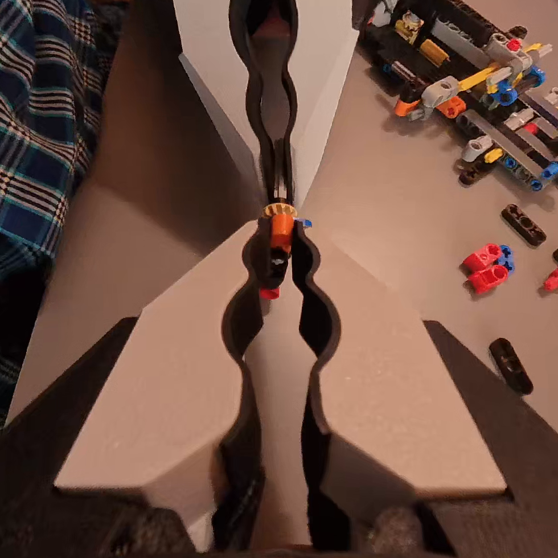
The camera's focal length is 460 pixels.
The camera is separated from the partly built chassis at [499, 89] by 225 mm.
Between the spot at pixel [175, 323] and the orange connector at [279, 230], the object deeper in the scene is the orange connector at [279, 230].
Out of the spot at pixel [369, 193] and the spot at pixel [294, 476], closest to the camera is the spot at pixel [294, 476].
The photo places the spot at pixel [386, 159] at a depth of 223 mm.
